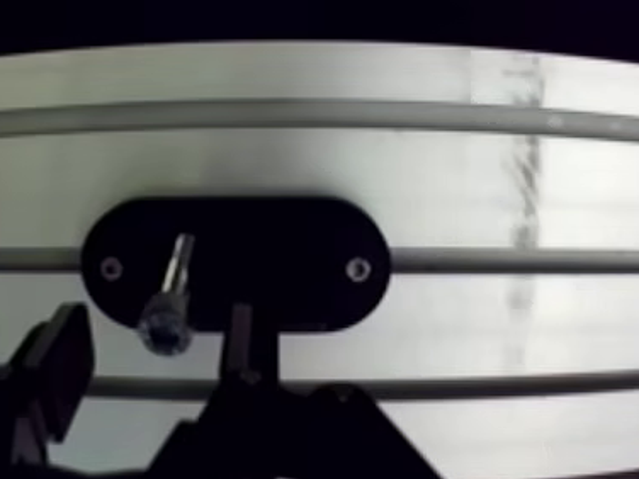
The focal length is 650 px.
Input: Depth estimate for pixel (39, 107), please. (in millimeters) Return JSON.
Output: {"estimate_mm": 208}
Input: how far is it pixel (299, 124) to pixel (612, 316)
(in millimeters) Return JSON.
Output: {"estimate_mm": 139}
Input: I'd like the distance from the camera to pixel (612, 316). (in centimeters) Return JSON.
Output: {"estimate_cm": 23.4}
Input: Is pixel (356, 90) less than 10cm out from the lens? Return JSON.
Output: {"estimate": false}
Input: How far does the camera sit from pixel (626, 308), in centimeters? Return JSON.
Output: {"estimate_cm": 23.3}
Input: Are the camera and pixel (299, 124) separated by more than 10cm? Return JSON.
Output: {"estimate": true}
